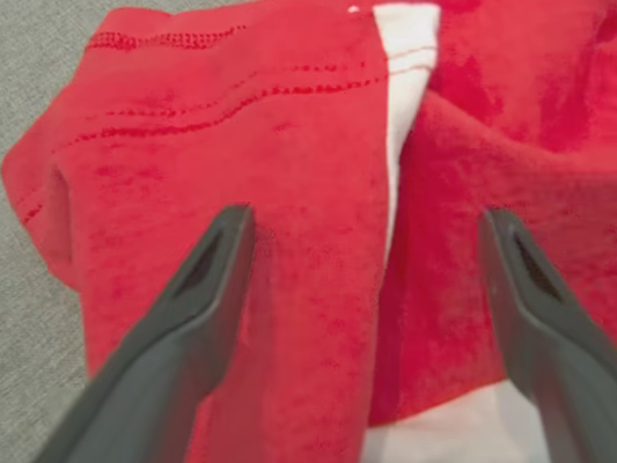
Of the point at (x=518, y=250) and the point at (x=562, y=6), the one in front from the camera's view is the point at (x=518, y=250).
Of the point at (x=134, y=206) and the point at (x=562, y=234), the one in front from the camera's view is the point at (x=562, y=234).
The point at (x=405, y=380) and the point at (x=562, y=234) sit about 0.042 m from each other.
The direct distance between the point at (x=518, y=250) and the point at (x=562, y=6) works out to 0.068 m.
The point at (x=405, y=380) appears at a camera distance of 0.116 m.
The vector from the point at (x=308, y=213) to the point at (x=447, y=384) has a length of 0.046 m.
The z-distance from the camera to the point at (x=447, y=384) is 0.114 m.
